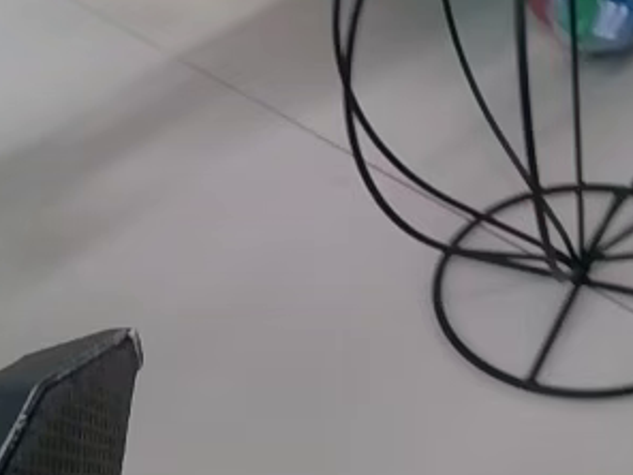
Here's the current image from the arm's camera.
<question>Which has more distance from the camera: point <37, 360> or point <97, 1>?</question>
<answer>point <97, 1></answer>
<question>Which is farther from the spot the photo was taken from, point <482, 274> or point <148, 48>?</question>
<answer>point <148, 48></answer>
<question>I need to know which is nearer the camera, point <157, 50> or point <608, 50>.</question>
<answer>point <608, 50></answer>
